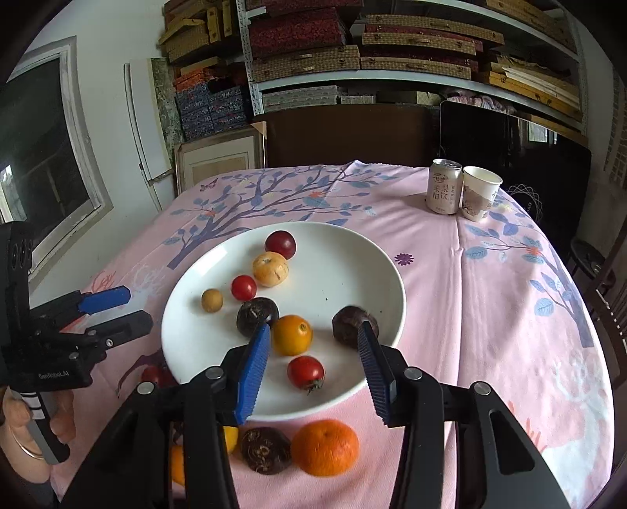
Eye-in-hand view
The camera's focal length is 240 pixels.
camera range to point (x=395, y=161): 104 cm
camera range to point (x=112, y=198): 95 cm
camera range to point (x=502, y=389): 15 cm
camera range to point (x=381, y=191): 47 cm
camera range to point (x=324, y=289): 27 cm
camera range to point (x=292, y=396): 18 cm
